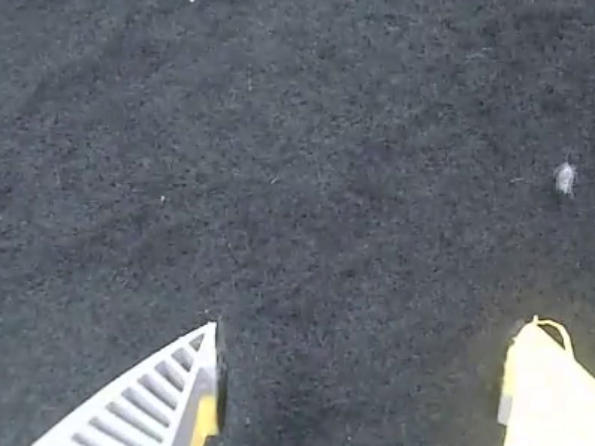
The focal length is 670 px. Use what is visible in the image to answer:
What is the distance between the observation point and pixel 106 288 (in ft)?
0.599

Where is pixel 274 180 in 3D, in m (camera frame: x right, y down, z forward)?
(-0.006, -0.012, 0.188)

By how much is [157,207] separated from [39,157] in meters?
0.037

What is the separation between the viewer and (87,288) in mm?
183

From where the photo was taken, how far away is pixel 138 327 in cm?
17.8

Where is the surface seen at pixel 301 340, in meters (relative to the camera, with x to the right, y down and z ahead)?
(0.001, 0.030, 0.173)

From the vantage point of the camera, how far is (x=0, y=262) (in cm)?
18.4

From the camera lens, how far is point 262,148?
0.629 feet

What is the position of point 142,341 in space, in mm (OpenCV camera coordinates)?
(-40, 31, 178)

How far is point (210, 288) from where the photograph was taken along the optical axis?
181 millimetres

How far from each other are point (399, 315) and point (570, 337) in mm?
43

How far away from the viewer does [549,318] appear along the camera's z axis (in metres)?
0.172

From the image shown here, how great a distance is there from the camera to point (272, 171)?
0.620ft

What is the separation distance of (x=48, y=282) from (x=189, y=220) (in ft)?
0.133

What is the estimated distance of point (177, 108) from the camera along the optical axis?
199 millimetres

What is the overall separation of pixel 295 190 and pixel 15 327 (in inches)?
3.22

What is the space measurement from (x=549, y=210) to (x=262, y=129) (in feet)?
0.270

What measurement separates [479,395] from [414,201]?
0.053 metres
